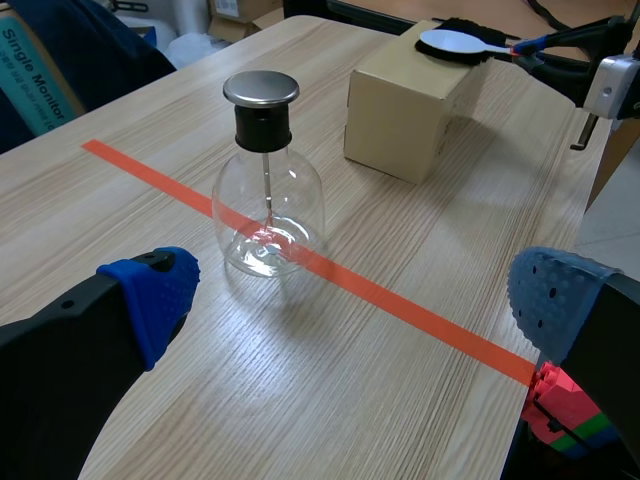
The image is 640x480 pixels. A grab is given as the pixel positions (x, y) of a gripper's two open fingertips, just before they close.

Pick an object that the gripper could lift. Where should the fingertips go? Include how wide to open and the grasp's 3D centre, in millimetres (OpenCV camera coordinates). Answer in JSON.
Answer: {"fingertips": [[202, 142], [329, 126]], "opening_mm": 87, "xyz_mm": [-38, -78, 269]}

